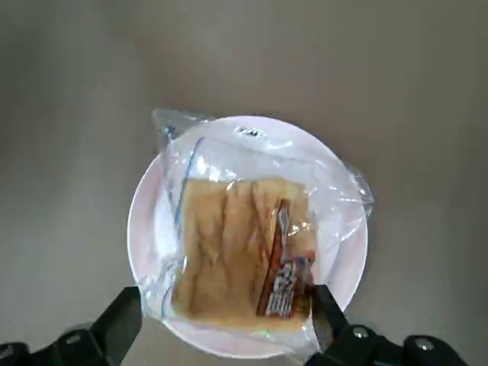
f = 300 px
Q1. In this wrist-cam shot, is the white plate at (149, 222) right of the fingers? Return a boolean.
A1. False

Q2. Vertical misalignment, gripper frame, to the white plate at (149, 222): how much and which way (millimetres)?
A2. 13 up

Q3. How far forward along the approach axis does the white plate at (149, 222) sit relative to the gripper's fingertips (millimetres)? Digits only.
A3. 89

